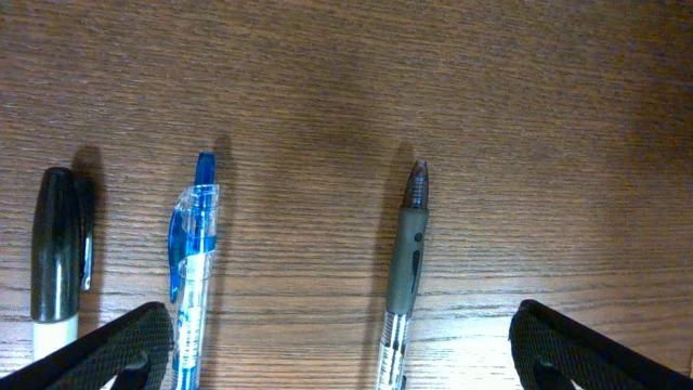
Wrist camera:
Measured from the camera, the surface at (635, 159) is 5.6in away.
The surface at (610, 287) appears at a camera distance of 5.9in.
The surface at (448, 63) sits 5.0in from the camera.
Looking through the camera, the surface at (273, 263) is about 5.2in away.
The distance of the surface at (16, 119) from the surface at (434, 16) is about 5.7in.
The real-world distance between the surface at (273, 263) and the surface at (635, 159) is approximately 5.9in.
